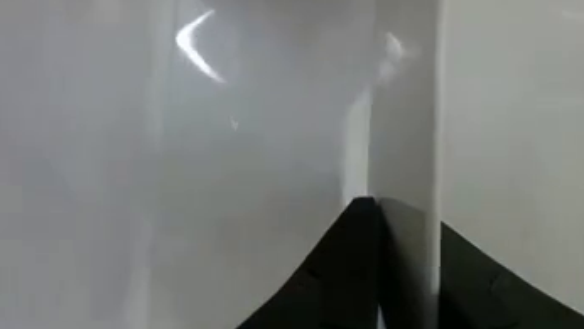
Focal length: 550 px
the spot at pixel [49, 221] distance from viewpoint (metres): 0.274
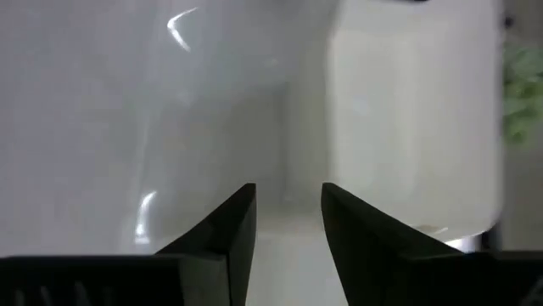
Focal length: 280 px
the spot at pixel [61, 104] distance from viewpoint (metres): 0.282
